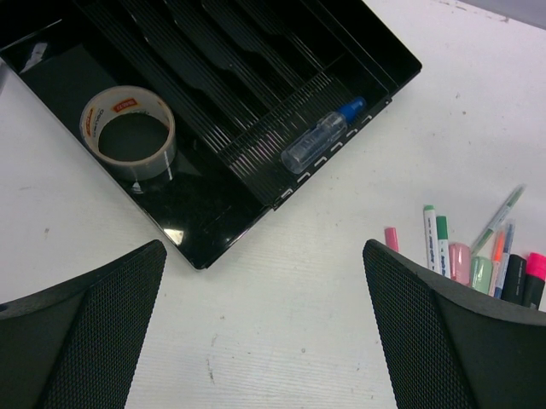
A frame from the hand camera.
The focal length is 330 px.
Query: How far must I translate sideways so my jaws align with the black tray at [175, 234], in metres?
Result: 0.098 m to the left
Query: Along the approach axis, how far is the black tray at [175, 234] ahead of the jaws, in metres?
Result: 0.129 m
